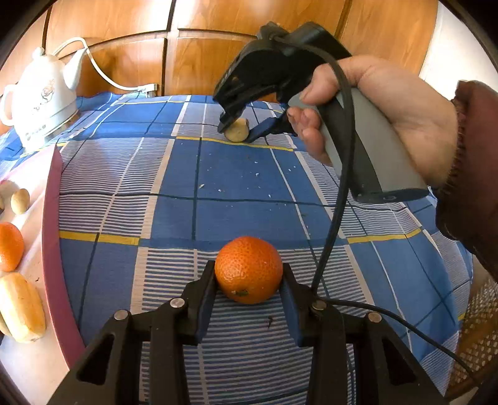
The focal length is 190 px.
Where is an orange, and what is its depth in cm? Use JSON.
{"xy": [248, 266], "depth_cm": 9.6}
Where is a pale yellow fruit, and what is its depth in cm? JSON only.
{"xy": [237, 131], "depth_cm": 23.0}
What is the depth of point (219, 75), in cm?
35.2
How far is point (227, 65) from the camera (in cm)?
33.4
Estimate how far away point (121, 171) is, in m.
0.162
